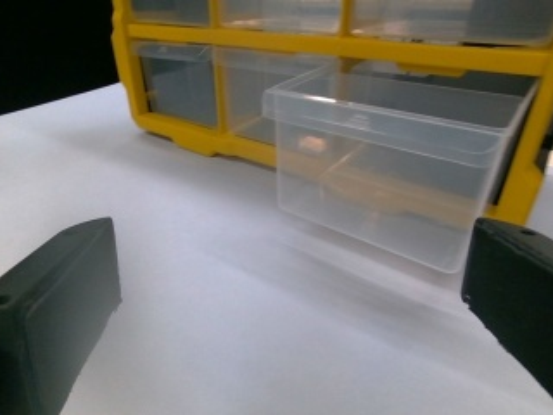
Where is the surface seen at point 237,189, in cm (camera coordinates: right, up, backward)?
(-3.4, 1.5, -32.0)

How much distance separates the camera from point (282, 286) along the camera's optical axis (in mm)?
221

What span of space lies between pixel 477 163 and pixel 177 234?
0.19 meters

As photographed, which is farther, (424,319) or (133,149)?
(133,149)

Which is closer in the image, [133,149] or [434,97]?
[434,97]

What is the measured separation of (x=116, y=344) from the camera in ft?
0.61

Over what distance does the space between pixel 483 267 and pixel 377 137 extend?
0.313 ft

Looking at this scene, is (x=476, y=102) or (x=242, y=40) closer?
(x=476, y=102)

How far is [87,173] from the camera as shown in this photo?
1.143 ft

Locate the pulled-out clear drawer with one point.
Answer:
[394,173]

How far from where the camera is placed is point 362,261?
0.24m

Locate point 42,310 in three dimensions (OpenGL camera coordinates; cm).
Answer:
(-4.0, -1.7, -6.1)

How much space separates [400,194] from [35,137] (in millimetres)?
433

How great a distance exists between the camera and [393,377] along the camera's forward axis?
17.2cm

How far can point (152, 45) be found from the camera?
1.185 feet

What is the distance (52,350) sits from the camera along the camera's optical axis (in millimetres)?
64

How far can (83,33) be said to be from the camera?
0.85 metres

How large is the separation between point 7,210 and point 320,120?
0.27m
